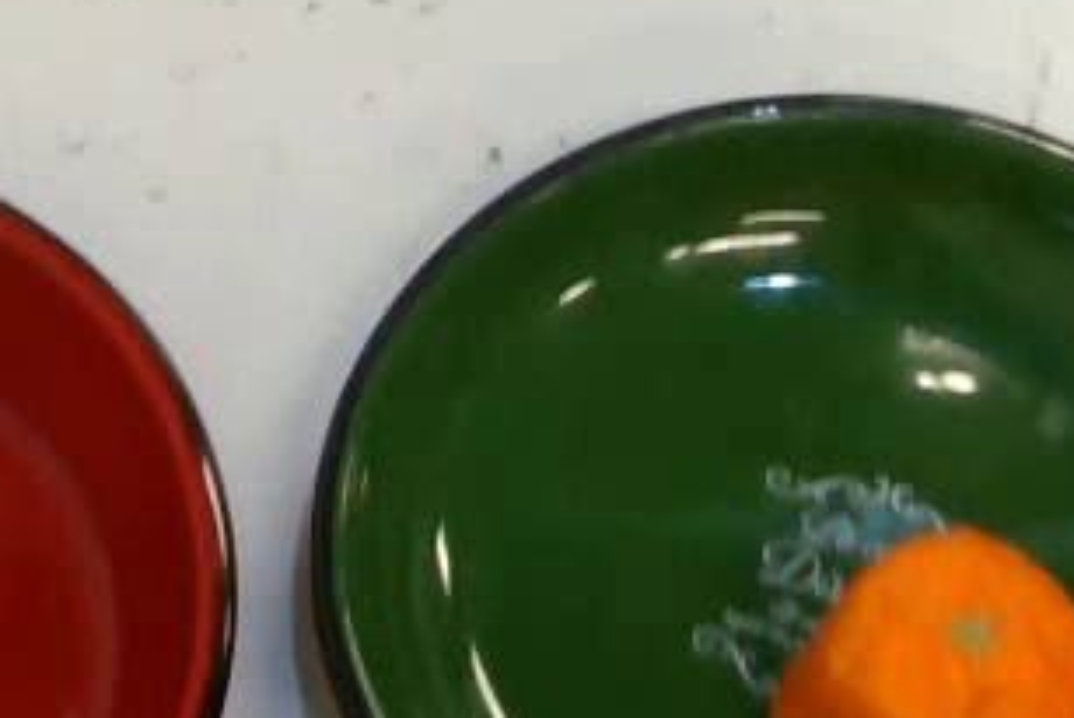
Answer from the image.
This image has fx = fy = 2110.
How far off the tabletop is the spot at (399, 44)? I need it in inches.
0.0 in

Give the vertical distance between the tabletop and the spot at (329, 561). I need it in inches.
1.1 in

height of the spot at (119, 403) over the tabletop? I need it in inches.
1.1 in

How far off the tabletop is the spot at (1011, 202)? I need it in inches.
0.9 in

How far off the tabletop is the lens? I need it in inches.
16.9 in

